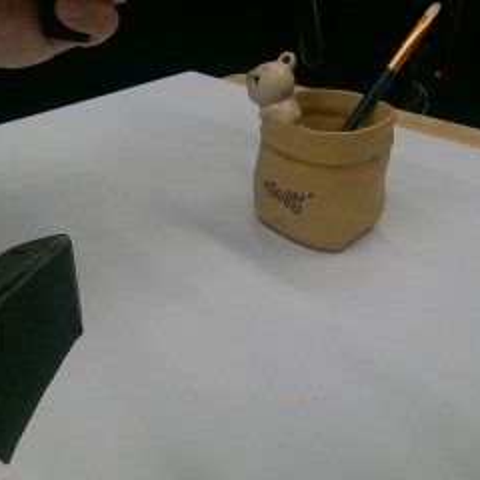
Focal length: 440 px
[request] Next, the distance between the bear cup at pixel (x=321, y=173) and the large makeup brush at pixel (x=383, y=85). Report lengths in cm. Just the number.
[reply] 6.9
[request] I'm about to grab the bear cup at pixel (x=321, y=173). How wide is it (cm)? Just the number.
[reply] 7.6
